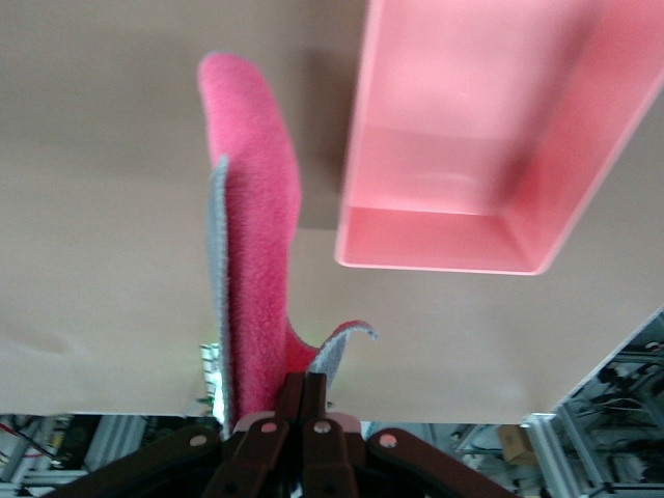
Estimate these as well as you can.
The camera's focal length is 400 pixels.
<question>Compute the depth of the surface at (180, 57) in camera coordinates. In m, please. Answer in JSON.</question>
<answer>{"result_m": 0.383}</answer>
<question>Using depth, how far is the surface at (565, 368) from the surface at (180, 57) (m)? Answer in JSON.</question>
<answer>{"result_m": 0.846}</answer>
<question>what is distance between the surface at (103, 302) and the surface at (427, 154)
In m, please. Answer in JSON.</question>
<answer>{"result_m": 0.517}</answer>
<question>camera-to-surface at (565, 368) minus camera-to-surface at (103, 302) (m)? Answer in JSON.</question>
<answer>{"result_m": 0.187}</answer>
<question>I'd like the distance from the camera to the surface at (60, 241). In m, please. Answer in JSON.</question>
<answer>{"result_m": 0.524}</answer>
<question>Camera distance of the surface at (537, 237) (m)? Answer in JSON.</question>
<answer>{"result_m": 0.460}</answer>
